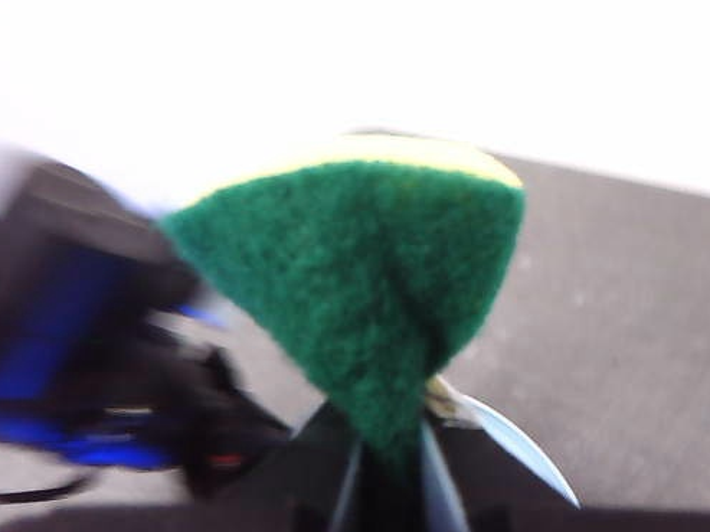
**Can you measure the surface at (41,45) to the surface at (463,36)?**
60.1cm.

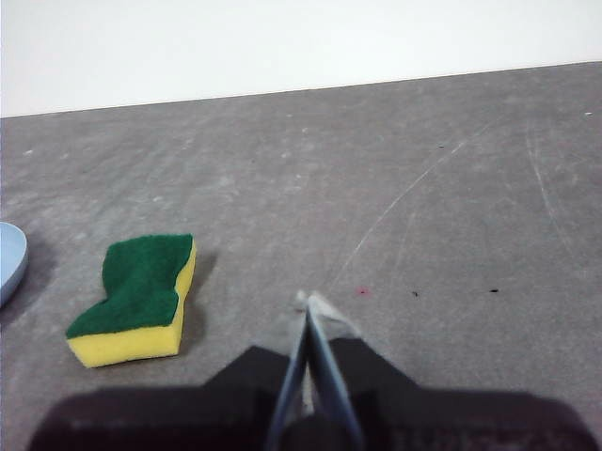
**Can you measure the surface at (207,123) to the sponge seen at (139,299)?**
43.4cm.

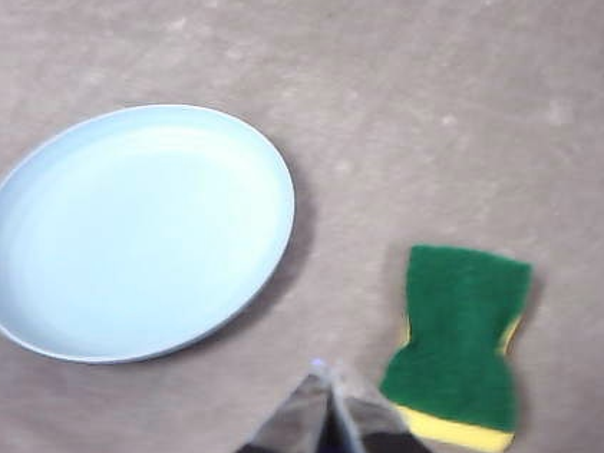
**Can you measure the surface at (329,328) to the cloth seen at (459,343)?**
8.3cm.

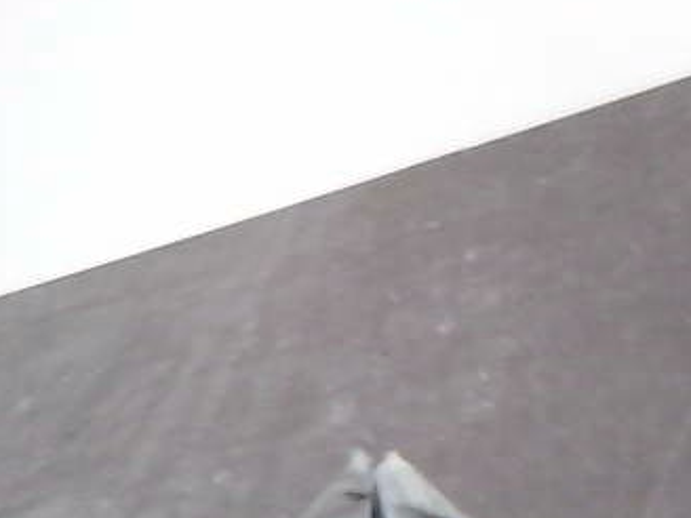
**Can you measure the surface at (494,34) to the surface at (559,106)?**
8.1cm.

